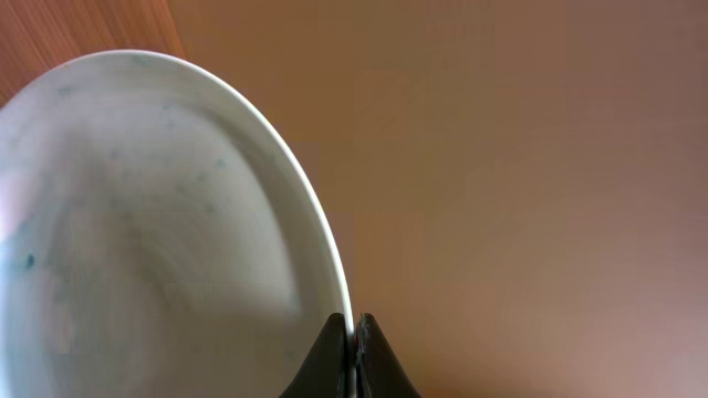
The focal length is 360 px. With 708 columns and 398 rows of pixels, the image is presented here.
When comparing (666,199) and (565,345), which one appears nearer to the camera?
(666,199)

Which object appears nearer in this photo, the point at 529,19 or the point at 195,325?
the point at 195,325

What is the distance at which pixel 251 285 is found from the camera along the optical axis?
0.349 feet

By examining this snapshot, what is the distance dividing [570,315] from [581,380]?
0.488 ft

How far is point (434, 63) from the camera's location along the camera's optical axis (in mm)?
355

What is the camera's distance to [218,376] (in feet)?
0.354

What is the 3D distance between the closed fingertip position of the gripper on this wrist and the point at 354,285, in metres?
0.466

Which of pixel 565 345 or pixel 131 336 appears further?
pixel 565 345

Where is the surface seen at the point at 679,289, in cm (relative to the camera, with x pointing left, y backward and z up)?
(-39.2, -42.4, -10.9)

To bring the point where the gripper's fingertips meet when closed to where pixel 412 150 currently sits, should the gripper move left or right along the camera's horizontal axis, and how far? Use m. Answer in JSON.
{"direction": "right", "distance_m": 0.070}

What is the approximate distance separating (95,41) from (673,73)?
50.8 centimetres

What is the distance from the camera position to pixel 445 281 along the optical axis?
504 millimetres

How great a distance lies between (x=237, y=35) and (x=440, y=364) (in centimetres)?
57.6

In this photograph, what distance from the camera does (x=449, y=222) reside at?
451 mm

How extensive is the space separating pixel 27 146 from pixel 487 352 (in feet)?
1.994

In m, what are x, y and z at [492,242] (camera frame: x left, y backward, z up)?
(-0.179, -0.452, -0.057)

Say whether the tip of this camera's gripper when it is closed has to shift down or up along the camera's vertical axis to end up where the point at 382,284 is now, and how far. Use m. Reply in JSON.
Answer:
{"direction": "down", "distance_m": 0.095}

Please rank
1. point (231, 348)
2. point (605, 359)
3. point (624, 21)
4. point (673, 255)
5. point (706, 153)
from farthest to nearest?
point (605, 359) > point (673, 255) > point (706, 153) > point (624, 21) > point (231, 348)

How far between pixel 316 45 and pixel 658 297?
1.659ft

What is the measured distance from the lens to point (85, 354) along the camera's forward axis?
117 mm

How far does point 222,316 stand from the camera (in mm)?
108

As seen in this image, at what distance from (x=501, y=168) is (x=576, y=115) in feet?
0.286

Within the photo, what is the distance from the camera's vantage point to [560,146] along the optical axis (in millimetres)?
369

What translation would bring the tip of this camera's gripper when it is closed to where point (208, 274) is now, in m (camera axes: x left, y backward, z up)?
(0.043, -0.015, 0.011)

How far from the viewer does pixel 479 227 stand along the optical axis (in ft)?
1.457

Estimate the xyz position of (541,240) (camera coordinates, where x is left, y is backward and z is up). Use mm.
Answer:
(-231, -433, -52)

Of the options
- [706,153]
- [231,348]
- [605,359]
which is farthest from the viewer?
[605,359]
